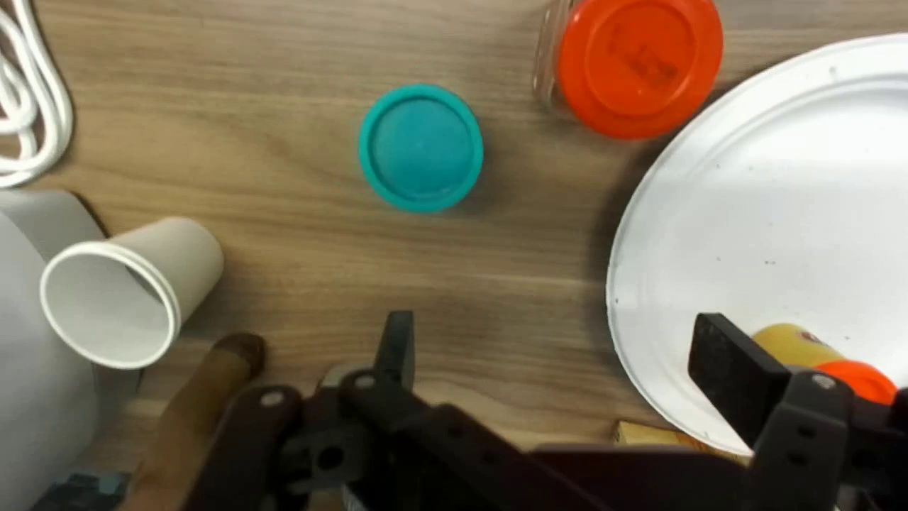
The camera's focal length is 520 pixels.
<question>Ignoring the half of the frame that the red-capped jar is missing from, which half remains to look at, right or left?</question>
<answer>Right.</answer>
<question>A puck slides from the red-capped jar horizontally toward the right border of the image. Will it go over the image's central vertical line?</question>
<answer>No.</answer>
